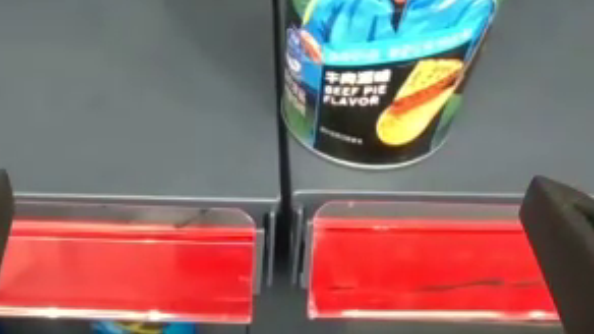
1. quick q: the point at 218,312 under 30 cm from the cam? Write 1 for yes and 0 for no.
1
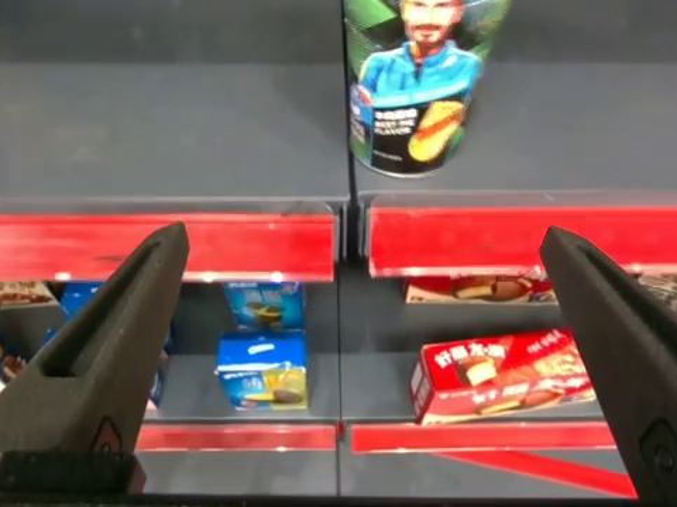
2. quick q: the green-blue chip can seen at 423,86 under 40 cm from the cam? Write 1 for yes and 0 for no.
1
